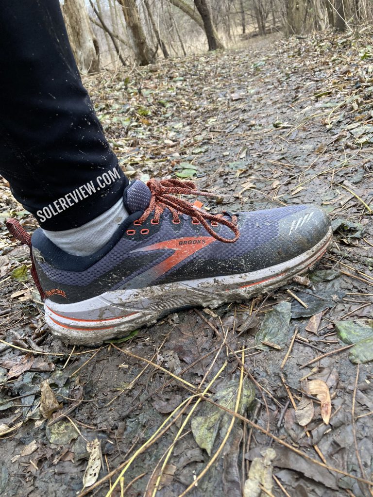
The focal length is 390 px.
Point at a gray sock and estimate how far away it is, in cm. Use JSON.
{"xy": [89, 232], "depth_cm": 34.5}
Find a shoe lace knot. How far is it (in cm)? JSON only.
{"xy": [185, 207], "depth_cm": 38.5}
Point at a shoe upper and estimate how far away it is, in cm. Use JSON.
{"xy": [175, 250], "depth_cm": 37.4}
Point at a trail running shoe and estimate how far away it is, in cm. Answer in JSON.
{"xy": [171, 261], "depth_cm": 37.4}
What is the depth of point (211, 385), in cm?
32.9
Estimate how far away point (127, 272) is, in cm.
36.8
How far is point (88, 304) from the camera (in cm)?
36.7
